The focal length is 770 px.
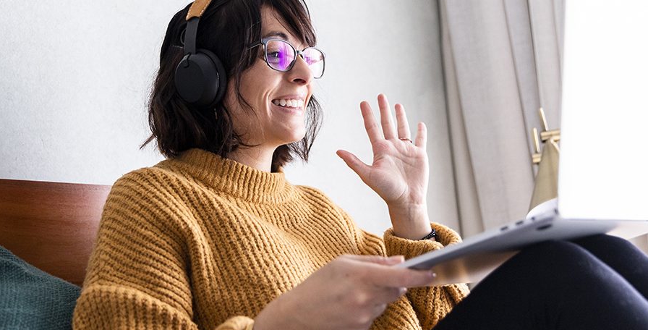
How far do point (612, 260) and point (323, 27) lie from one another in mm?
1224

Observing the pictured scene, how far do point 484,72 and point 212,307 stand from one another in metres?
1.44

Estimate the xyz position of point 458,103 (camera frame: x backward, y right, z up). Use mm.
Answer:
(-2353, 414, 190)

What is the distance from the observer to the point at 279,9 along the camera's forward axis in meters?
1.29

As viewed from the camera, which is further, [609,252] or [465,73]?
[465,73]

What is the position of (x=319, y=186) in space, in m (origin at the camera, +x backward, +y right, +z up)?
(-1.91, -0.01, -0.05)

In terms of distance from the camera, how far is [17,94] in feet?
4.34

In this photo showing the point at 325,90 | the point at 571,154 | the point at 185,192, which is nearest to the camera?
the point at 571,154

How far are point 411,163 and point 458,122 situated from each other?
3.42ft

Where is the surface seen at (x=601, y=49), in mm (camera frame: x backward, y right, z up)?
(-777, 281, 117)

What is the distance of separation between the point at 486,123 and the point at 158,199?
1390mm

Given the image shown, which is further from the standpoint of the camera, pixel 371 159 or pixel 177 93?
pixel 371 159

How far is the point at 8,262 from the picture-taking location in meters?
1.04

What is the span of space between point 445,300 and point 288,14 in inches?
21.2

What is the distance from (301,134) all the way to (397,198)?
19 centimetres

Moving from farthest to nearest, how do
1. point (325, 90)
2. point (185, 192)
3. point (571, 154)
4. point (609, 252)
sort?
point (325, 90) → point (185, 192) → point (609, 252) → point (571, 154)

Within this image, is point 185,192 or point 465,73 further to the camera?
point 465,73

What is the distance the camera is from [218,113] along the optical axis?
127 centimetres

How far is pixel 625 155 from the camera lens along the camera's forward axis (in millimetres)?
798

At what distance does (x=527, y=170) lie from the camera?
2182 millimetres

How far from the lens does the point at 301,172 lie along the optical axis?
1.88 metres

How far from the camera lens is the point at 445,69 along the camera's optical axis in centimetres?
237

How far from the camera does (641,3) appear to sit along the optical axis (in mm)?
874
